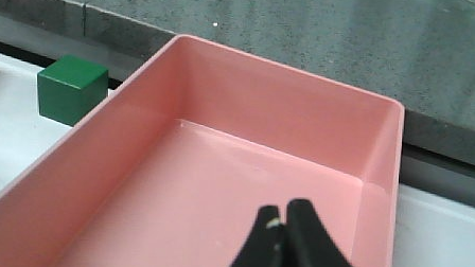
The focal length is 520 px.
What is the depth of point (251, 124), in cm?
55.0
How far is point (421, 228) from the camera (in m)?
0.51
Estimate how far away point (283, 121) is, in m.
0.54
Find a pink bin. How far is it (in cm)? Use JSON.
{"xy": [89, 260], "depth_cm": 39.5}
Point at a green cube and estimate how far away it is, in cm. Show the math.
Location: (73, 85)
Edges: (60, 120), (80, 59)
Apparent span = √((80 - 60)² + (120 - 59)²) = 64 px
True span ≈ 6.6 cm
Distance = focal length × true span / apparent span = 520 × 6.6 / 64 = 53.6 cm
